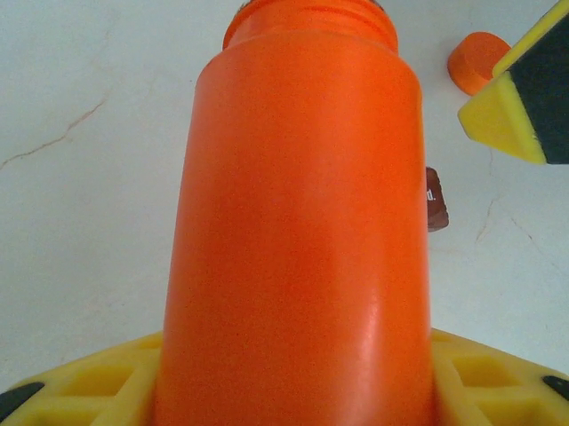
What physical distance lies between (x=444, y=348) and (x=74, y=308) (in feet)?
0.562

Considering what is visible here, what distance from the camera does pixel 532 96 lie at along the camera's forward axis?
0.360 feet

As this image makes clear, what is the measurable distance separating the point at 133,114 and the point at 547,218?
0.288m

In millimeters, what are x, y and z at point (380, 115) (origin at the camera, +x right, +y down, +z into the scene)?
(17, -18, 64)

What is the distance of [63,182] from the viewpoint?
189 millimetres

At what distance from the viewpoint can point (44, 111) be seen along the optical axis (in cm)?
19.9

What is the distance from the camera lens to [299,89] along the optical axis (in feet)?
0.200

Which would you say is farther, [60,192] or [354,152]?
[60,192]

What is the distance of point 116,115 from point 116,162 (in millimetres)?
31

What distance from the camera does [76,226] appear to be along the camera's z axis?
18.3 centimetres

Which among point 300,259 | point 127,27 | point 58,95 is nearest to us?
point 300,259

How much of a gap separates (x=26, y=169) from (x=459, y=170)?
27.0cm

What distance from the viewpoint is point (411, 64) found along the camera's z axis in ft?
0.884

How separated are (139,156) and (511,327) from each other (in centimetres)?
24.8

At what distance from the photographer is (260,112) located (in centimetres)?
6.1

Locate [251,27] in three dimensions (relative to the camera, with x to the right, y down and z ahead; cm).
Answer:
(-0.7, -3.9, 7.4)

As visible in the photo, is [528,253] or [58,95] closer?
[58,95]

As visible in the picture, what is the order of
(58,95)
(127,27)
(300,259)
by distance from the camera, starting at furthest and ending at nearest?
(127,27), (58,95), (300,259)

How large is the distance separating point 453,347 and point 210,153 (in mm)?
61

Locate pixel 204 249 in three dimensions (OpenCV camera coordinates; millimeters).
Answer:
(-14, 6, 60)

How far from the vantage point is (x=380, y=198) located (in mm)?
60

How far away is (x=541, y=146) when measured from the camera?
4.55 inches

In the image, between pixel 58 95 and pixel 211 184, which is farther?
pixel 58 95
